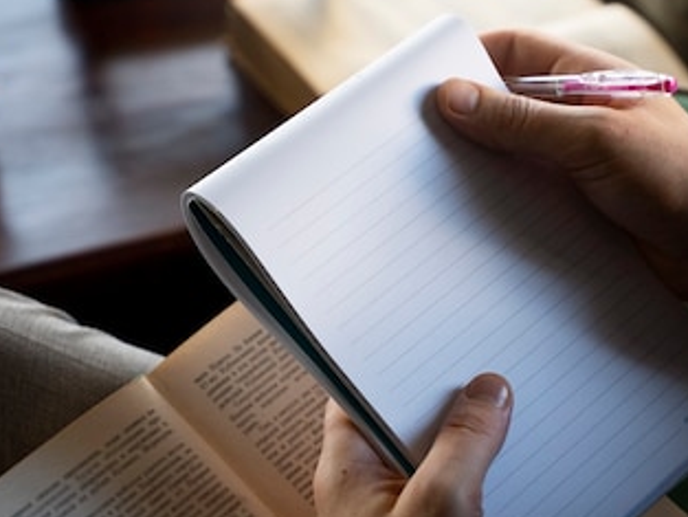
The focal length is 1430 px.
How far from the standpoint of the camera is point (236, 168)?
0.67 m

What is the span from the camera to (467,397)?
67cm

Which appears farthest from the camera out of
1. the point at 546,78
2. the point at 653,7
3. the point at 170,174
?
the point at 653,7

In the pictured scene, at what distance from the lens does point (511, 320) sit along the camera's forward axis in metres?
0.71

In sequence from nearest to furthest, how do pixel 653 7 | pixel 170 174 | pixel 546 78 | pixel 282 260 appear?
pixel 282 260 < pixel 546 78 < pixel 170 174 < pixel 653 7

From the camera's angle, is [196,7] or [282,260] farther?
[196,7]

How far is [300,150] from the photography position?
0.68m

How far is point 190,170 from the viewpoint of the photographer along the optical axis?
1044 mm

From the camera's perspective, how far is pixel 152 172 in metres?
1.04

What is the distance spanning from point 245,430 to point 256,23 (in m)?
0.44

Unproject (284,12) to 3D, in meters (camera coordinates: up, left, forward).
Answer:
(0.19, 0.05, 1.11)

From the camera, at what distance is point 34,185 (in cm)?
103

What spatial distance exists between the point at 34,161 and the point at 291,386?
373 mm

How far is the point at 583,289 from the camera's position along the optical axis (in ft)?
2.41

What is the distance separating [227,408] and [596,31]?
52cm

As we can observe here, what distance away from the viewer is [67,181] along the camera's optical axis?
1036 mm

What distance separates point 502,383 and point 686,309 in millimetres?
142

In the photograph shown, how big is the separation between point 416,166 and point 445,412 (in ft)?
0.41

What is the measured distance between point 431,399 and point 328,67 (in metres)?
0.46

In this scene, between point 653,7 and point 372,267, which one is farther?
point 653,7

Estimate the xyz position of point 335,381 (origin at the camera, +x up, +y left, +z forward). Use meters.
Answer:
(-0.06, 0.00, 0.68)

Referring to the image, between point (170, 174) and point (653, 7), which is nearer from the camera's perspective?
point (170, 174)

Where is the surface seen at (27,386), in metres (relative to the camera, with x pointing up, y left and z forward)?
(-0.07, 0.17, 0.78)
